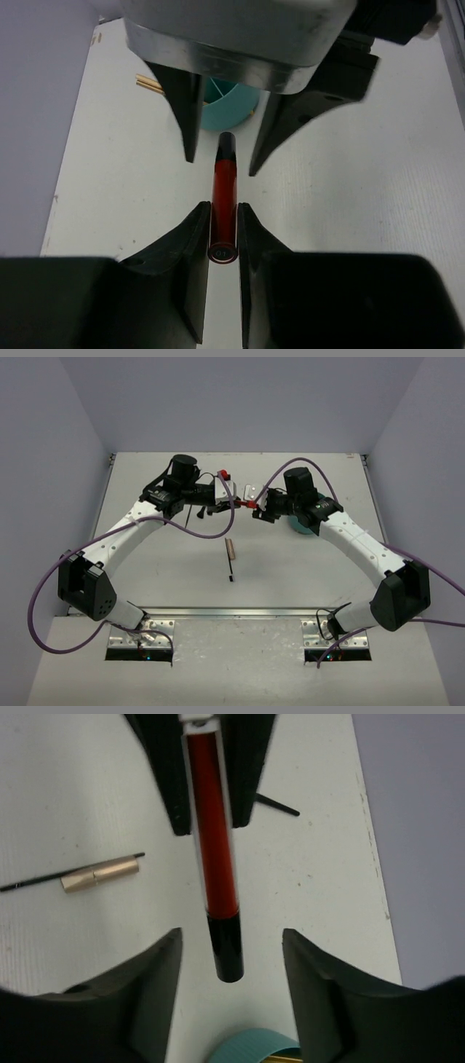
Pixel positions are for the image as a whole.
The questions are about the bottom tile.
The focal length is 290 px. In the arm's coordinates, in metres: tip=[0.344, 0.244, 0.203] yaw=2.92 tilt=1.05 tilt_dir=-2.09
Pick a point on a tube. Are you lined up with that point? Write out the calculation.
Tube: at (102, 874)
Going straight down, the gripper lands at: (149, 933)
Error right in the image ≈ -0.056 m
Error up in the image ≈ 0.063 m
Image right, in the arm's axes = (cos(yaw), sin(yaw)) = (cos(2.92), sin(2.92)) = (-0.976, 0.220)
Image up, in the arm's axes = (-sin(yaw), cos(yaw)) = (-0.220, -0.976)
Move = error right · image right + error up · image up = -0.056 · (-0.976, 0.220) + 0.063 · (-0.220, -0.976) = (0.041, -0.074) m
New position = tip + move = (0.344, 0.244) + (0.041, -0.074) = (0.385, 0.170) m
Distance to move = √(0.041² + (-0.074)²) = 0.085 m
Lined up (within 0.02 m)? 0.085 ≥ 0.02, so no
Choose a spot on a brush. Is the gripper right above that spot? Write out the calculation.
Brush: at (277, 806)
Going straight down, the gripper lands at: (149, 933)
Error right in the image ≈ 0.183 m
Error up in the image ≈ 0.192 m
Image right, in the arm's axes = (cos(yaw), sin(yaw)) = (cos(2.92), sin(2.92)) = (-0.976, 0.220)
Image up, in the arm's axes = (-sin(yaw), cos(yaw)) = (-0.220, -0.976)
Move = error right · image right + error up · image up = 0.183 · (-0.976, 0.220) + 0.192 · (-0.220, -0.976) = (-0.221, -0.147) m
New position = tip + move = (0.344, 0.244) + (-0.221, -0.147) = (0.123, 0.097) m
Distance to move = √((-0.221)² + (-0.147)²) = 0.265 m
Lined up (within 0.02 m)? 0.265 ≥ 0.02, so no
